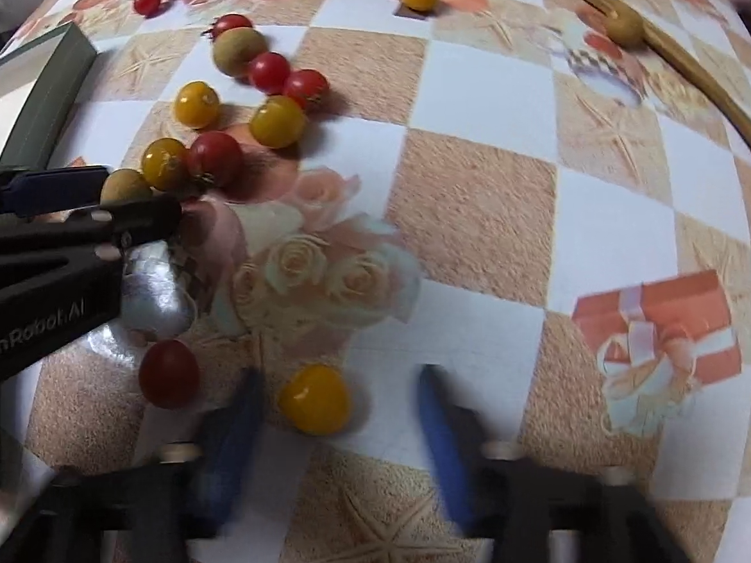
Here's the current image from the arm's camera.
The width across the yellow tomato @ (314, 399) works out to 0.9 inches.
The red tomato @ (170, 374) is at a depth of 4.7 inches.
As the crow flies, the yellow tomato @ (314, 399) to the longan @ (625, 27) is 10.0 inches.
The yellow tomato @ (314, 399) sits 4.4 inches from the camera.
